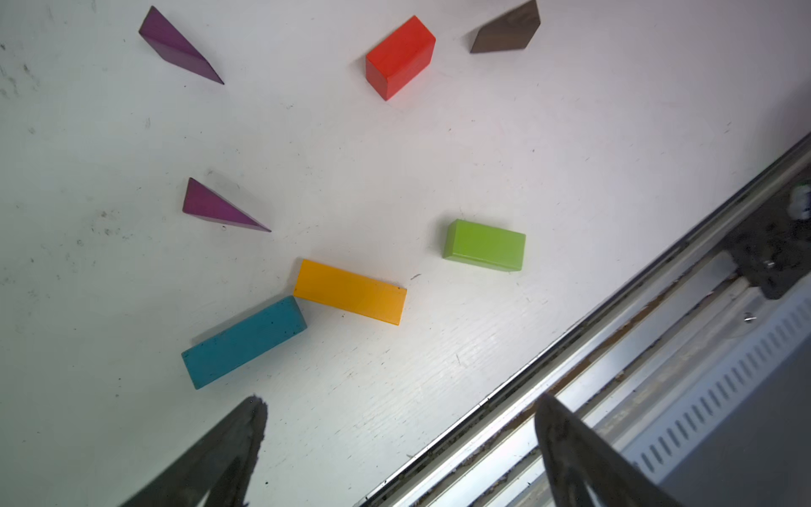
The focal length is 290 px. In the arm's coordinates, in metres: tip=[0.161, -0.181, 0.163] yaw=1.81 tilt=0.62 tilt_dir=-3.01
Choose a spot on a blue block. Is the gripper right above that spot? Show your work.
Blue block: pixel (244, 342)
Spot straight below the gripper: (387, 340)
Gap right in the image ≈ -0.113 m
Gap up in the image ≈ 0.002 m
Image right, in the arm's axes = (cos(yaw), sin(yaw)) = (cos(1.81), sin(1.81)) = (-0.237, 0.972)
Image up, in the arm's axes = (-sin(yaw), cos(yaw)) = (-0.972, -0.237)
Move = gap right × image right + gap up × image up = -0.113 × (-0.237, 0.972) + 0.002 × (-0.972, -0.237) = (0.025, -0.110) m
Goal = tip + move = (0.161, -0.181) + (0.025, -0.110) = (0.186, -0.291) m
Distance to move = √(0.025² + (-0.110)²) = 0.113 m
Lined up (within 0.02 m)? 0.113 ≥ 0.02, so no
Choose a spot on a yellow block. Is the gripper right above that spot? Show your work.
Yellow block: pixel (349, 291)
Spot straight below the gripper: (387, 340)
Gap right in the image ≈ -0.032 m
Gap up in the image ≈ 0.039 m
Image right, in the arm's axes = (cos(yaw), sin(yaw)) = (cos(1.81), sin(1.81)) = (-0.237, 0.972)
Image up, in the arm's axes = (-sin(yaw), cos(yaw)) = (-0.972, -0.237)
Move = gap right × image right + gap up × image up = -0.032 × (-0.237, 0.972) + 0.039 × (-0.972, -0.237) = (-0.030, -0.040) m
Goal = tip + move = (0.161, -0.181) + (-0.030, -0.040) = (0.131, -0.221) m
Distance to move = √((-0.030)² + (-0.040)²) = 0.050 m
Lined up (within 0.02 m)? 0.050 ≥ 0.02, so no
